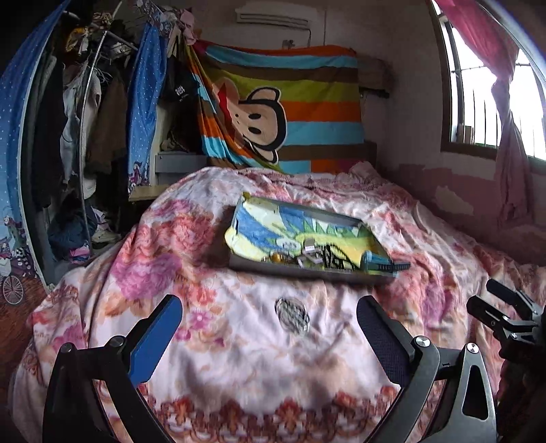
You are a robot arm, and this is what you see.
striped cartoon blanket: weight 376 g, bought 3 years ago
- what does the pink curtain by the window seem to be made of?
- thin fabric
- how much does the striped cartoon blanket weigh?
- 376 g
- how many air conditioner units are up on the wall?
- there is one air conditioner up on the wall.
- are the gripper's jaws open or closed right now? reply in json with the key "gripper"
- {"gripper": "open"}
- How far does the spot at pixel (227, 415) lie from the point of view of this shot?
- 13.6 centimeters
